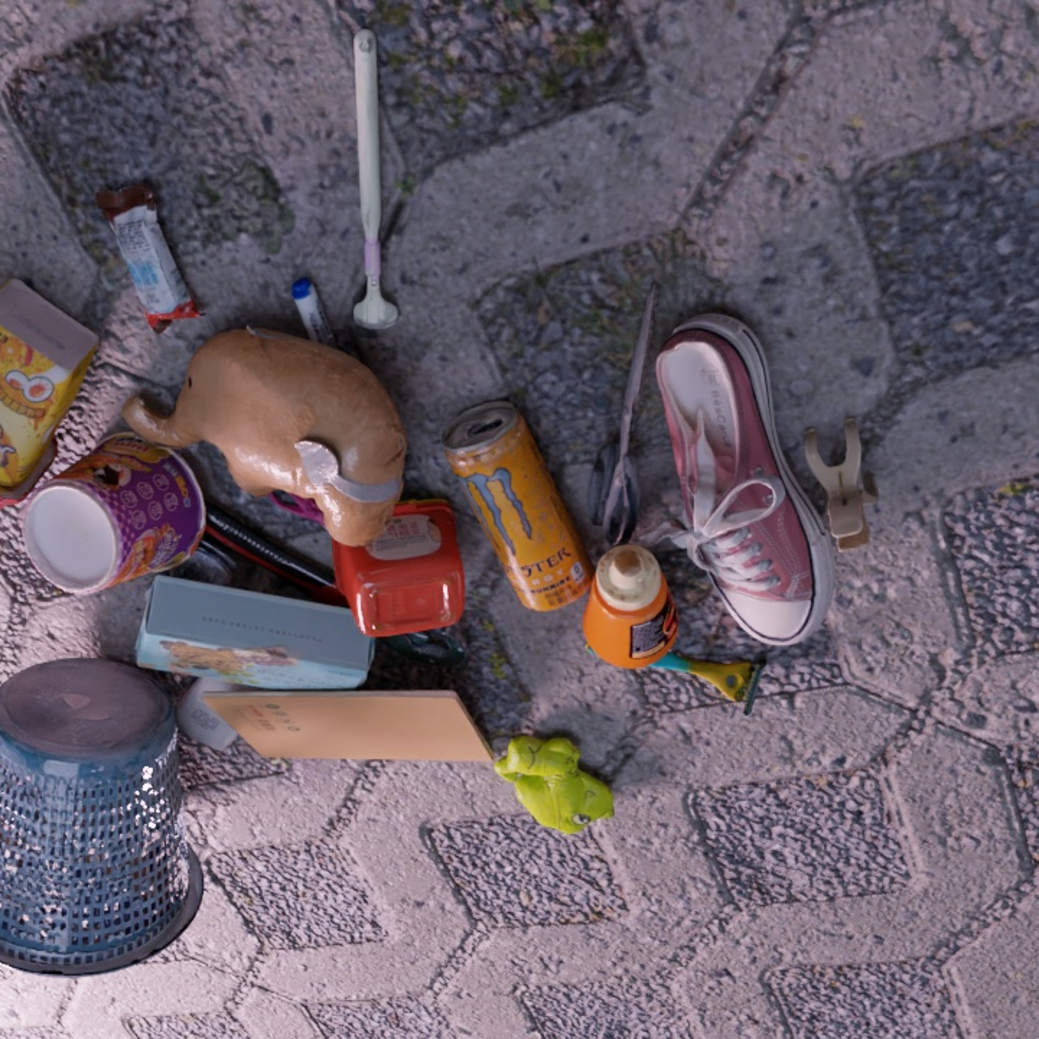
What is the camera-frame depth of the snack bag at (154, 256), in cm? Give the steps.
Opposite edges: (122, 186), (178, 319)
Actual size parallel to the image plane: about 9.6 cm
Size in the image = sqrt((178 - 122)^2 + (319 - 186)^2) = 144 px
Focal length: about 1320 px
Distance from the camera = focal length * actual size / size in the image = 1320 * 9.6 / 144 = 88.0 cm
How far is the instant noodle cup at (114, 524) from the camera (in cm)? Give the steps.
Opposite edges: (42, 575), (189, 466)
Actual size parallel to the image plane: about 13.3 cm
Size in the image = sqrt((189 - 42)^2 + (575 - 466)^2) = 183 px
Distance from the camera = focal length * actual size / size in the image = 1320 * 13.3 / 183 = 95.9 cm
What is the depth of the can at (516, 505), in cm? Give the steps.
Opposite edges: (471, 407), (569, 604)
Actual size parallel to the image plane: about 15.2 cm
Size in the image = sqrt((569 - 471)^2 + (604 - 407)^2) = 220 px
Distance from the camera = focal length * actual size / size in the image = 1320 * 15.2 / 220 = 91.2 cm
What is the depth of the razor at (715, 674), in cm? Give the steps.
Opposite edges: (654, 662), (752, 710)
Actual size parallel to the image plane: about 8.1 cm
Size in the image = sqrt((752 - 654)^2 + (710 - 662)^2) = 109 px
Distance from the camera = focal length * actual size / size in the image = 1320 * 8.1 / 109 = 98.1 cm
